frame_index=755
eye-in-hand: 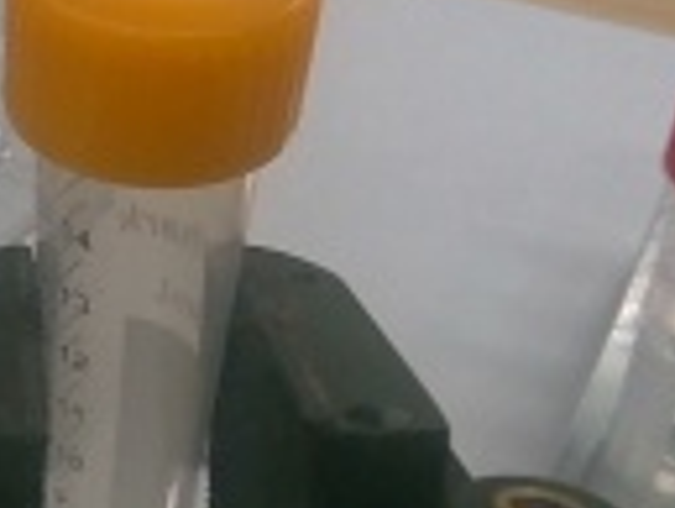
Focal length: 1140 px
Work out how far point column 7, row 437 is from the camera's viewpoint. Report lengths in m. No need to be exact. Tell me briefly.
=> It's about 0.07 meters away.
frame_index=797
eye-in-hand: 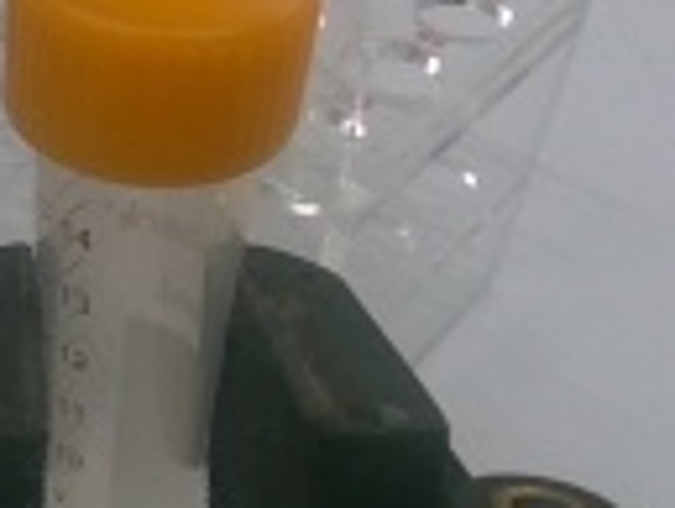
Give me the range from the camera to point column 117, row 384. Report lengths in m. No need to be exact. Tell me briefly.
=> About 0.08 meters from the camera.
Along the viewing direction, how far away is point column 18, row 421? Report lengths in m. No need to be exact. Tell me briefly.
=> It's about 0.07 meters away.
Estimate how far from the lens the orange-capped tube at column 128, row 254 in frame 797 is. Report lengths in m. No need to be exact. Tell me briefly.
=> About 0.08 meters from the camera.
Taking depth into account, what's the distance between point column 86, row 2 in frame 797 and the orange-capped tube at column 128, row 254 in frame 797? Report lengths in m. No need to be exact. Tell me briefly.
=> I'd say 0.02 meters.
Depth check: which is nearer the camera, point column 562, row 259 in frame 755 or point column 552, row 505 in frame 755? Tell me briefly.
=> Point column 552, row 505 in frame 755 is the nearer one.
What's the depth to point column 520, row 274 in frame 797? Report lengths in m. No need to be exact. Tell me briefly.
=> Depth: 0.28 meters.
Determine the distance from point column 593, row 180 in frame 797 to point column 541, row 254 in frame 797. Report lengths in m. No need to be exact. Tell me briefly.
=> The distance is about 0.03 meters.
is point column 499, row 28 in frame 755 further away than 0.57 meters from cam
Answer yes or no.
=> No.
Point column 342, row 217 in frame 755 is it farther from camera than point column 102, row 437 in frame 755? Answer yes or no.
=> Yes.
